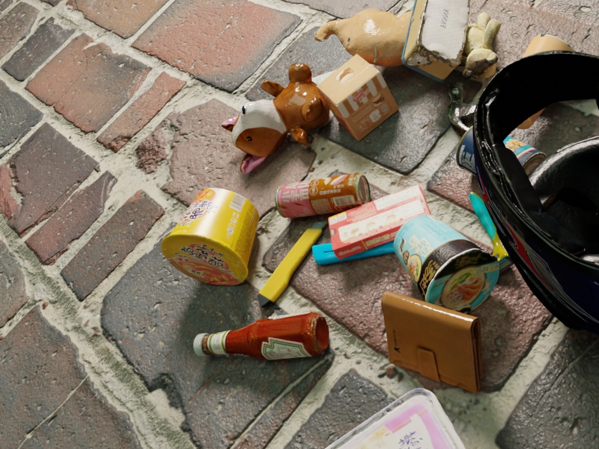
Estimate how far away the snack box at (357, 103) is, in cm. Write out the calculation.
Opposite edges: (338, 68), (381, 123)
True size across the view ≈ 12.1 cm
Apparent size = √((381 - 338)² + (123 - 68)²) = 70 px
Focal length ≈ 600 px
Depth = focal length × true size / apparent size = 600 × 12.1 / 70 = 103.7 cm
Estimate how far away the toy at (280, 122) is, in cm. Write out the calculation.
Opposite edges: (222, 127), (317, 83)
True size across the view ≈ 18.6 cm
Apparent size = √((317 - 222)² + (127 - 83)²) = 105 px
Depth = focal length × true size / apparent size = 600 × 18.6 / 105 = 106.3 cm
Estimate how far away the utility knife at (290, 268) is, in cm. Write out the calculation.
Opposite edges: (322, 221), (260, 306)
True size across the view ≈ 16.5 cm
Apparent size = √((322 - 260)² + (306 - 221)²) = 105 px
Depth = focal length × true size / apparent size = 600 × 16.5 / 105 = 94.3 cm
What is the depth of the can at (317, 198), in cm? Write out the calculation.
Opposite edges: (275, 204), (370, 188)
True size across the view ≈ 15.4 cm
Apparent size = √((370 - 275)² + (204 - 188)²) = 96 px
Depth = focal length × true size / apparent size = 600 × 15.4 / 96 = 96.2 cm
